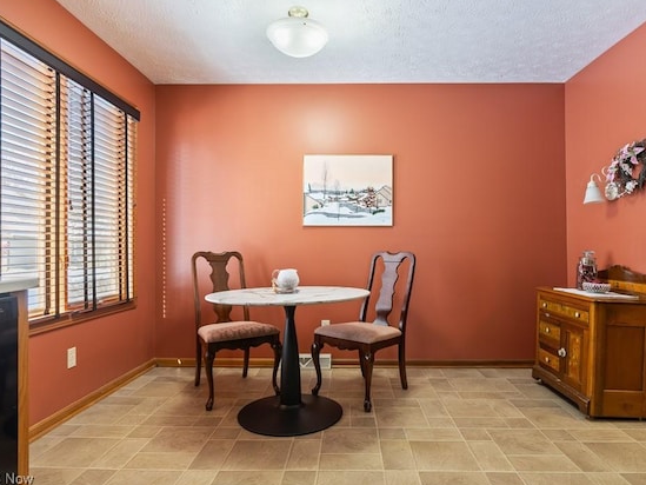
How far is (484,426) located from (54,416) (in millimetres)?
2473

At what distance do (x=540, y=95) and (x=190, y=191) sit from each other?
10.3 ft

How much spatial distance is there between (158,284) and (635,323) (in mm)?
3472

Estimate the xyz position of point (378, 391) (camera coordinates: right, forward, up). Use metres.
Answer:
(0.40, 2.59, -1.06)

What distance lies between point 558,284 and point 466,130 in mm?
1543

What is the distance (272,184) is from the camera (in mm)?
3178

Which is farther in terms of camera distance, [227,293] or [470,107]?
[470,107]

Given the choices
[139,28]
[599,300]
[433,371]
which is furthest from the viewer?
[433,371]

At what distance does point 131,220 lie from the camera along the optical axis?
2.98 meters

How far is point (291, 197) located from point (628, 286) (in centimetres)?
251

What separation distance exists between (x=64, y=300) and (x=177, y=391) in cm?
96

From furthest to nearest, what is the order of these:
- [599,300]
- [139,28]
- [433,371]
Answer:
[433,371] > [139,28] > [599,300]

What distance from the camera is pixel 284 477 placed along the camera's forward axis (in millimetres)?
1645

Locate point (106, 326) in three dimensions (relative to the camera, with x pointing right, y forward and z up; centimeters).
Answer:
(-151, 267, -59)

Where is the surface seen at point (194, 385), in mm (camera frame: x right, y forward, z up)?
(-947, 2782, -1063)

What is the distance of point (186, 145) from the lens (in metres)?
3.24

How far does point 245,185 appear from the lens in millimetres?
3198

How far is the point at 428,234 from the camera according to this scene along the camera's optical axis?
122 inches

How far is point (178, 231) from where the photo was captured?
3240 mm

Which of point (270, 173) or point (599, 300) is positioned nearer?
point (599, 300)

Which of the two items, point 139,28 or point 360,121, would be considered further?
point 360,121

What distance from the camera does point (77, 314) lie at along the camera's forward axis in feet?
7.83

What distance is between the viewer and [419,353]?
3.09 meters
